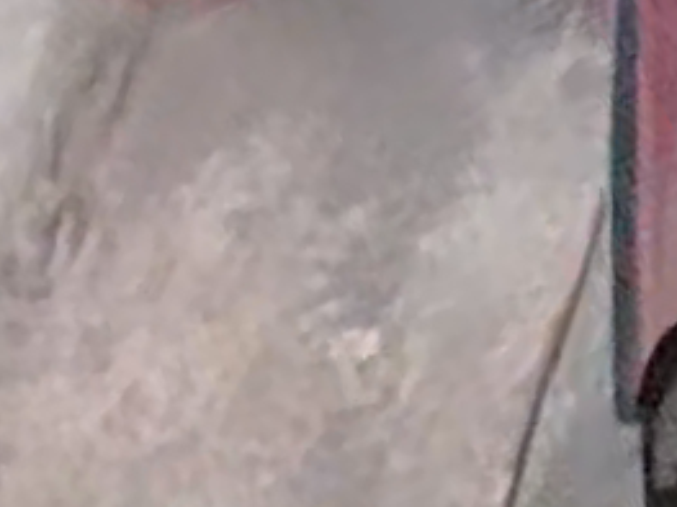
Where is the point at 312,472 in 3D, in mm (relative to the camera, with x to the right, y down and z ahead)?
(-27, 231, 1651)

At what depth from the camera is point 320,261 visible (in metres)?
1.832

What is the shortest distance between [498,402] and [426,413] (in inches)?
3.27

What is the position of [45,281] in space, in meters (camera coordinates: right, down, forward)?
(-0.333, 0.032, 1.765)

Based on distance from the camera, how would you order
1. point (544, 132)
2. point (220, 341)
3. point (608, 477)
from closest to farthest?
1. point (608, 477)
2. point (220, 341)
3. point (544, 132)

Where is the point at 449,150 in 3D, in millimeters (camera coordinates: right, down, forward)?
(140, -130, 1958)

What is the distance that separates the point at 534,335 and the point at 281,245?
315 millimetres

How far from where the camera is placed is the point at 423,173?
75.88 inches

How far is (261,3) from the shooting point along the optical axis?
2.132 m

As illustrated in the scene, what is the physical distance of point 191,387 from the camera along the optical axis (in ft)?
5.639

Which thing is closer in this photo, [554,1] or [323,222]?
[323,222]

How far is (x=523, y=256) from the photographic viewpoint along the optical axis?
1841 millimetres

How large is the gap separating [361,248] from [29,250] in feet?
1.269

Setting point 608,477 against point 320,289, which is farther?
point 320,289

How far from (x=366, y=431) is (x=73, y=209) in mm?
435

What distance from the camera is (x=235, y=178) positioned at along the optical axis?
1887 mm

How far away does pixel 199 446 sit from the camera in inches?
66.21

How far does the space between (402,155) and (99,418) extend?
1.736 ft

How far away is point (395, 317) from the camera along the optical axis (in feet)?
5.931

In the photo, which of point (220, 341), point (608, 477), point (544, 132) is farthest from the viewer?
point (544, 132)

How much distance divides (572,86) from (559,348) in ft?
1.337

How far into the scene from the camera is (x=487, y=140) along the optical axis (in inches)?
77.52
